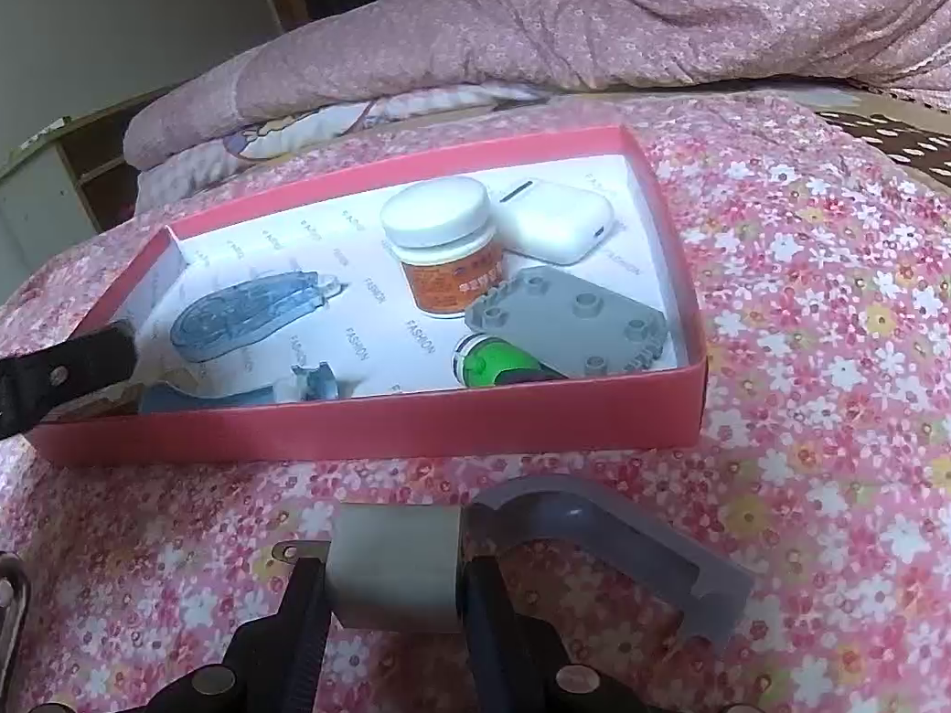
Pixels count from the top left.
the red shallow box at pixel (x=639, y=411) distance to camera (cm) = 14
the white jar at pixel (x=436, y=226) real width (cm) = 4
lens-to-white jar at pixel (x=436, y=226) distance (cm) = 19
